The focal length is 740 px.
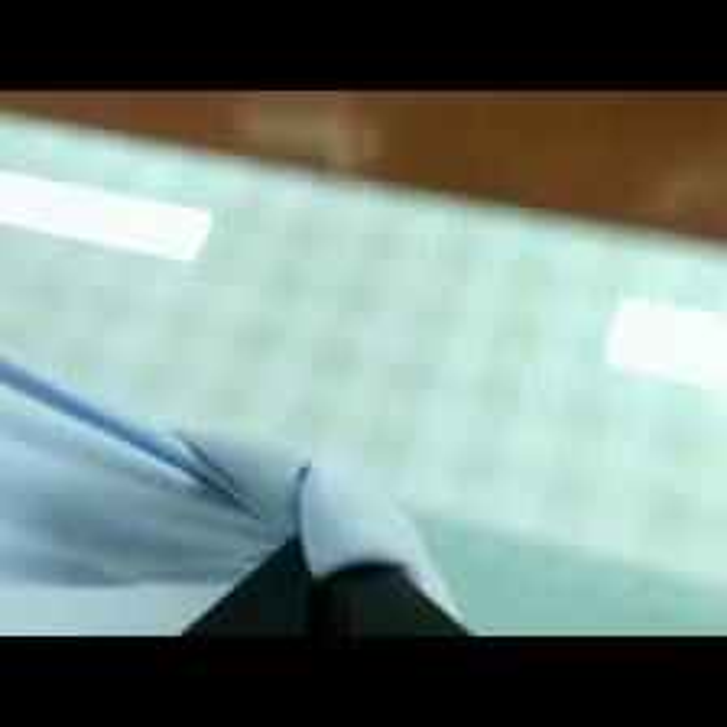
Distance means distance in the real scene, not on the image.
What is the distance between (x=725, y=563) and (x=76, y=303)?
648 mm

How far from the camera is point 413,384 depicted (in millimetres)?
710

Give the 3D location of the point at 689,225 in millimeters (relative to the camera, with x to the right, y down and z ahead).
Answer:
(382, -183, 764)

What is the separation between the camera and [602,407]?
686 millimetres

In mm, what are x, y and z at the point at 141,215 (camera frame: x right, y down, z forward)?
(-194, -209, 827)

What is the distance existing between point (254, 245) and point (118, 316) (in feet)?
0.536

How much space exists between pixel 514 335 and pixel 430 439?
0.143m

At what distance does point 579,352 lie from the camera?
0.716m

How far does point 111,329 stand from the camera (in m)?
0.760

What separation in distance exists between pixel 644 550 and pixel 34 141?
0.796 meters

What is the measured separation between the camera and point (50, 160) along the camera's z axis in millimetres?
873

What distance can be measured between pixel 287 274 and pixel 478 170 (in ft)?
0.788

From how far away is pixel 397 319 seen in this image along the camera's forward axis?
0.747 meters

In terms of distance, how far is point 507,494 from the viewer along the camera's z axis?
65.0cm

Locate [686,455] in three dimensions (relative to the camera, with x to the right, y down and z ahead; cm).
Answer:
(32.7, 4.6, 65.7)

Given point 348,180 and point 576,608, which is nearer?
point 576,608

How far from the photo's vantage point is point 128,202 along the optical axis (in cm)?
83.6

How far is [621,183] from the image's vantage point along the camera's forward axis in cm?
78.9

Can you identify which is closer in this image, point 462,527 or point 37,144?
point 462,527

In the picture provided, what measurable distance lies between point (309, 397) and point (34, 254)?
1.157ft
